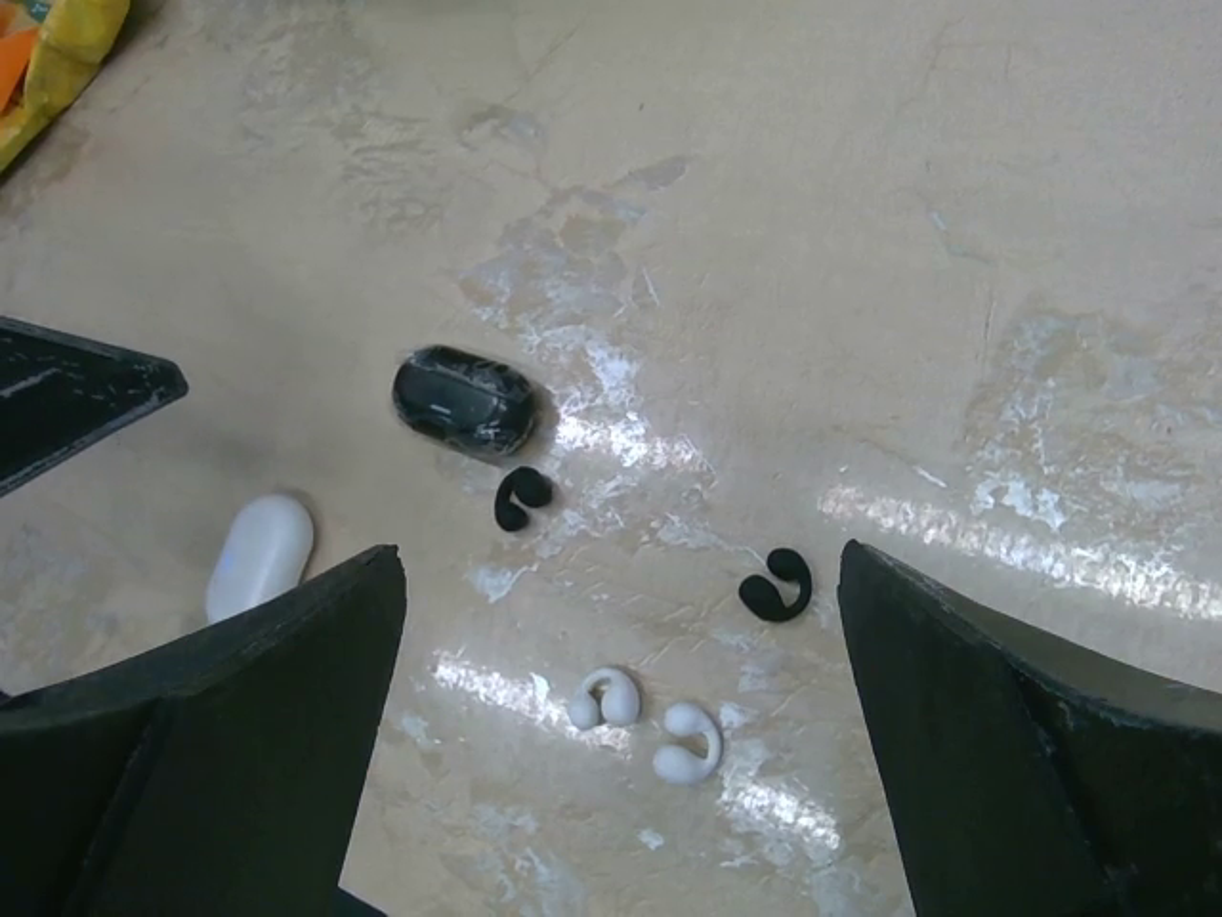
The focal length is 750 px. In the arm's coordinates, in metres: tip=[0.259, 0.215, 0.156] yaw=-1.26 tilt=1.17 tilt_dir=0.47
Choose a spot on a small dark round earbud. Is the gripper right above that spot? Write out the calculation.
Small dark round earbud: pixel (760, 597)
Where the gripper would land: (747, 611)
Offset right in the picture ≈ 0.005 m
Offset up in the picture ≈ 0.005 m
Picture right, in the arm's axes = (cos(yaw), sin(yaw)) = (cos(-1.26), sin(-1.26)) = (0.306, -0.952)
Picture up, in the arm's axes = (-sin(yaw), cos(yaw)) = (0.952, 0.306)
Move = offset right × picture right + offset up × picture up = 0.005 × (0.306, -0.952) + 0.005 × (0.952, 0.306) = (0.006, -0.003) m
New position = tip + move = (0.259, 0.215) + (0.006, -0.003) = (0.265, 0.212) m
Length of the move = √(0.006² + (-0.003)²) = 0.007 m
Lined up (within 0.02 m)? 0.007 < 0.02, so yes
